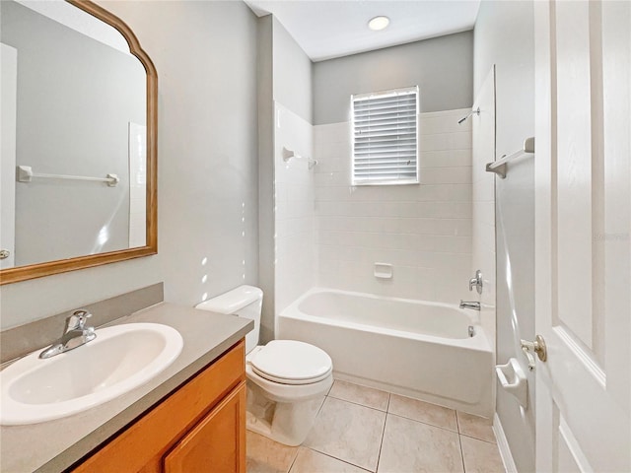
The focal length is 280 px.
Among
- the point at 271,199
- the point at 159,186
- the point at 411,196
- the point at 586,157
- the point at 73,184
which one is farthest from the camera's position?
the point at 411,196

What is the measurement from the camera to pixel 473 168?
7.53 ft

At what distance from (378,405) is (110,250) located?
181cm

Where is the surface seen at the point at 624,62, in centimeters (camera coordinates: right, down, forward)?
(44, -25, 40)

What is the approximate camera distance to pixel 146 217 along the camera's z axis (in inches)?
50.2

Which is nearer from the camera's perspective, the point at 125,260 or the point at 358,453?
the point at 125,260

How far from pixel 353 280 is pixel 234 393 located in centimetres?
188

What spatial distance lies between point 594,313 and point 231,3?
2.38 meters

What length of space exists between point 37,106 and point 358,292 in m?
2.49

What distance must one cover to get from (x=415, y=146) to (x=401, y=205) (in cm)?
55

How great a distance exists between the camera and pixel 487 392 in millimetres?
1738

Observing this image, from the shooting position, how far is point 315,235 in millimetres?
2896

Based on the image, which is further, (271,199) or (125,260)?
(271,199)

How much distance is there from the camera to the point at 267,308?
2.20m

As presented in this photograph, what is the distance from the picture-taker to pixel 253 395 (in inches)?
72.1

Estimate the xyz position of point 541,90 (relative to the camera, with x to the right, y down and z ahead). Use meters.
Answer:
(0.56, -0.36, 0.69)

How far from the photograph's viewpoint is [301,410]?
1.54 meters

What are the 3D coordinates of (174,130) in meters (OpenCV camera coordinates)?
(-0.72, -0.54, 1.42)

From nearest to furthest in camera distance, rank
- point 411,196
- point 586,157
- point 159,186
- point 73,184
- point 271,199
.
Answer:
1. point 586,157
2. point 73,184
3. point 159,186
4. point 271,199
5. point 411,196

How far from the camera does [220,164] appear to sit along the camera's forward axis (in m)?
1.76

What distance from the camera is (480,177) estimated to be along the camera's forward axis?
2043mm

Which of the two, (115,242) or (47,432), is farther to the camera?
(115,242)

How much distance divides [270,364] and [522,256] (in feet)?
4.47
